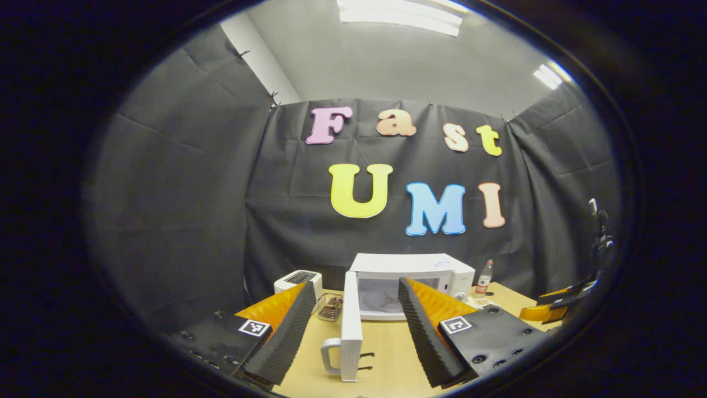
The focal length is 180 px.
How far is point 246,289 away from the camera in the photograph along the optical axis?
32.01 inches

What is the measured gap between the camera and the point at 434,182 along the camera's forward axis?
3.019 feet

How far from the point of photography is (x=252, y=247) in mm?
891

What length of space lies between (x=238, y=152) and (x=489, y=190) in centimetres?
154.8

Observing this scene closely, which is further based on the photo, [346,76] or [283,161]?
[346,76]

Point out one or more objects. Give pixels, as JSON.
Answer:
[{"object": "white toaster", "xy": [298, 281]}, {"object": "wire basket", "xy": [330, 308]}, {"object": "door", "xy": [352, 326]}]

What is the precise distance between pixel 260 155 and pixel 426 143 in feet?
3.45

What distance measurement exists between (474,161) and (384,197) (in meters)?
0.68

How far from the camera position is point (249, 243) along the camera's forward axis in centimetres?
89.2

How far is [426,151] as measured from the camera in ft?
3.17

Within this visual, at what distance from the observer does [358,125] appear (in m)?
1.03

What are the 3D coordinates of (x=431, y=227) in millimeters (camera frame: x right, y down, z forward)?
(410, 153, 870)

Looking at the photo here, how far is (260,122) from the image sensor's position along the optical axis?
1007 millimetres

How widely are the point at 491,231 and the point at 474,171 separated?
0.43 metres

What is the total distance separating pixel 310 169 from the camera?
3.185 ft

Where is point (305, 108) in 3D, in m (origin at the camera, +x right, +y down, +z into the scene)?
(-0.362, -0.775, 1.089)

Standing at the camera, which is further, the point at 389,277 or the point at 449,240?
the point at 449,240

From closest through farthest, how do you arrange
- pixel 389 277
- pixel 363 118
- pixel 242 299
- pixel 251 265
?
pixel 389 277
pixel 242 299
pixel 251 265
pixel 363 118
